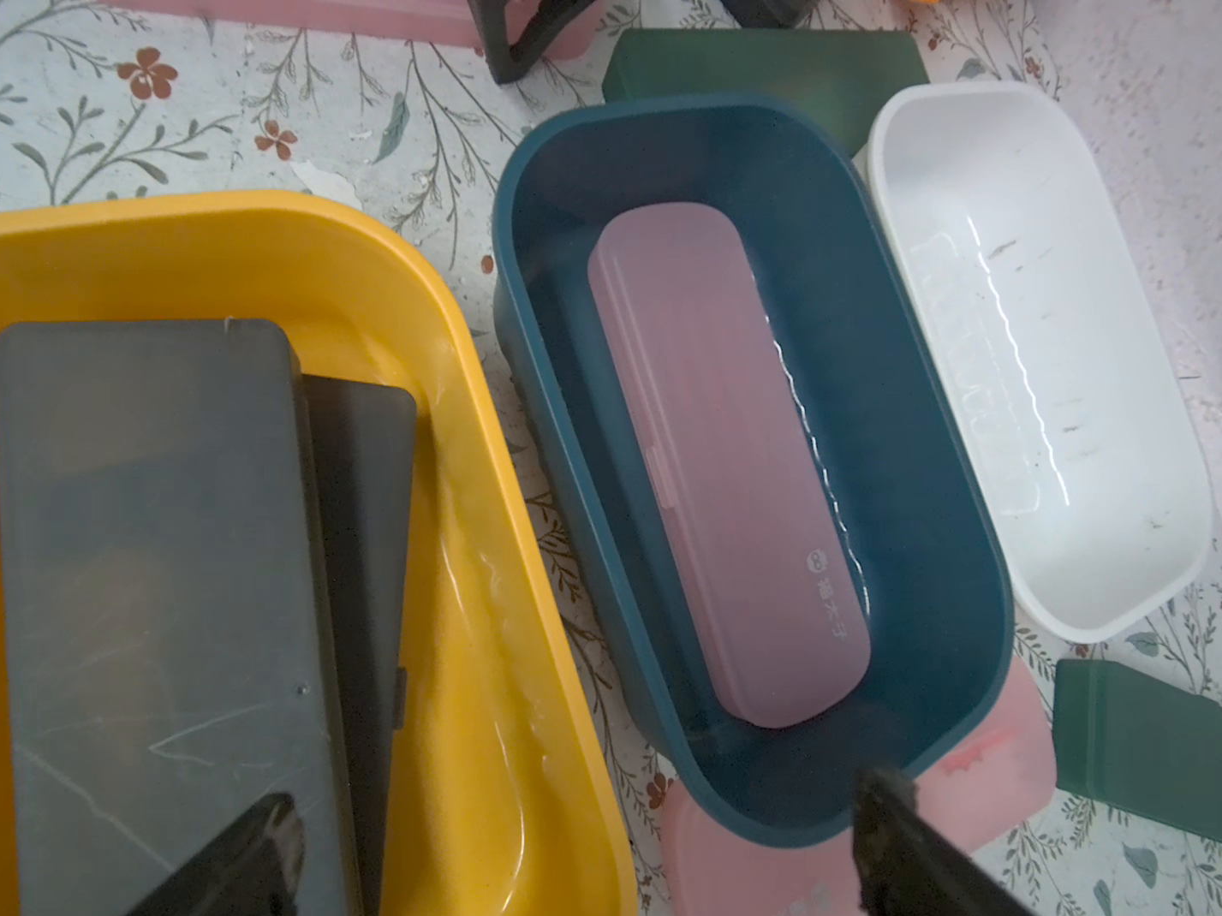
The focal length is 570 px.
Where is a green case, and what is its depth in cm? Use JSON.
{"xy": [1153, 751], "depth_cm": 31.5}
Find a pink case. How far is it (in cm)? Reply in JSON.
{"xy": [673, 283], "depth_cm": 25.4}
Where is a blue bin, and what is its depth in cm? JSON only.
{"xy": [736, 155], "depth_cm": 25.0}
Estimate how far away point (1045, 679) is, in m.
0.33
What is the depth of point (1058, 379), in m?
0.34
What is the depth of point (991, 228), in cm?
34.6
